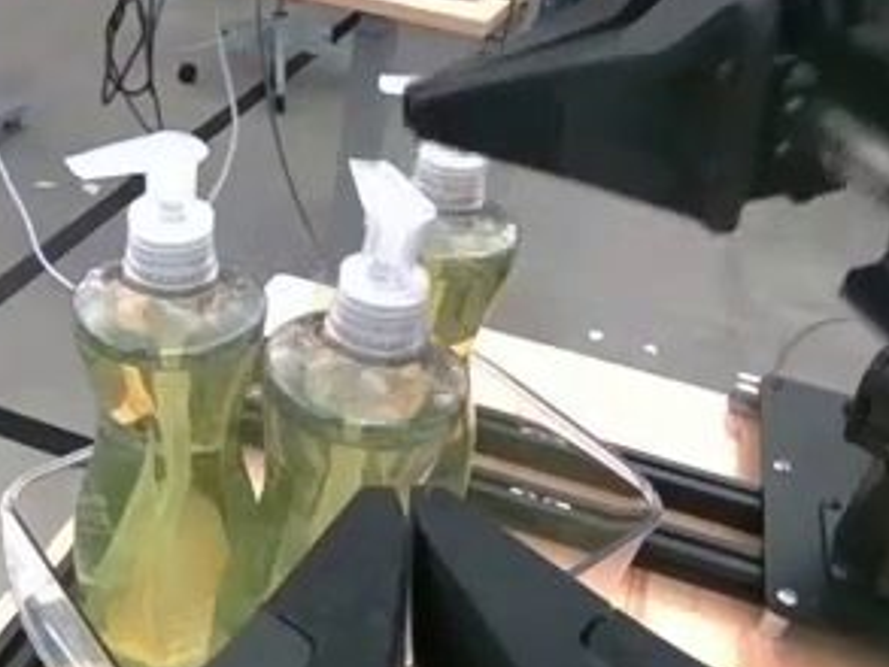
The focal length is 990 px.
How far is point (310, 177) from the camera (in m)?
2.788
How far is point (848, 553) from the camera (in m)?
0.493
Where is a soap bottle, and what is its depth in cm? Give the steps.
Pixel: (362, 386)
Edge pixels: (261, 389), (452, 423)
Apparent size = sqrt((452 - 261)**2 + (423 - 389)**2) = 194 px
True size ~ 5.9 cm
Distance from the camera = focal length * true size / apparent size = 990 * 5.9 / 194 = 30.1 cm
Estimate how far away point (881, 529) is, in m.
0.469
